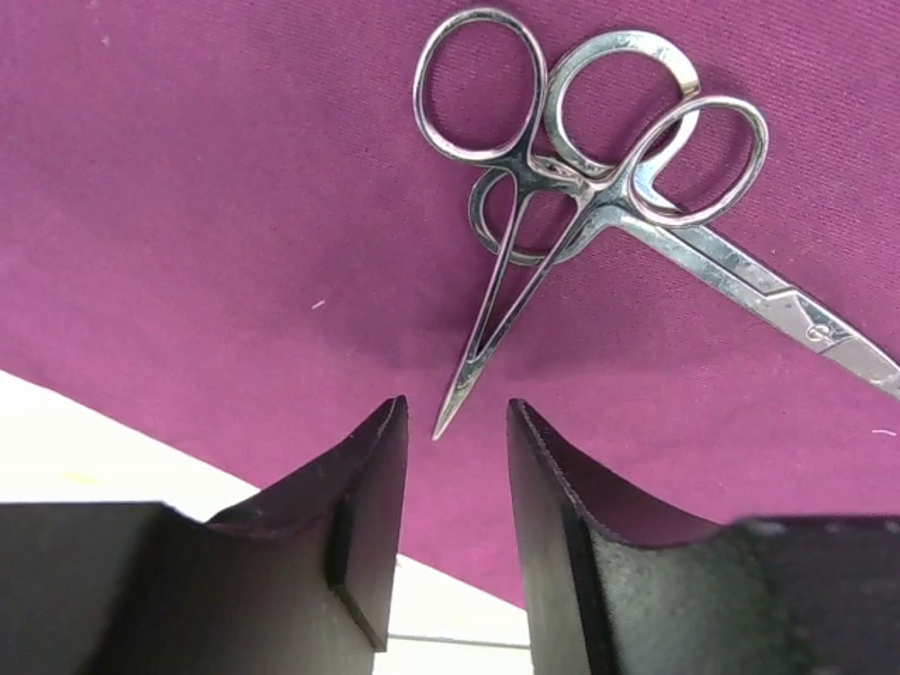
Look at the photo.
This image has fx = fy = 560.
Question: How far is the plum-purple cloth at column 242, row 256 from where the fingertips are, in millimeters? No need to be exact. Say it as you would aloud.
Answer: Sixty-eight millimetres

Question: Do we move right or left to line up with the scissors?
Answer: Right

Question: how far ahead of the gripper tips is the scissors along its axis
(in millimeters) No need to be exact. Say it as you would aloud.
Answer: Fifteen millimetres

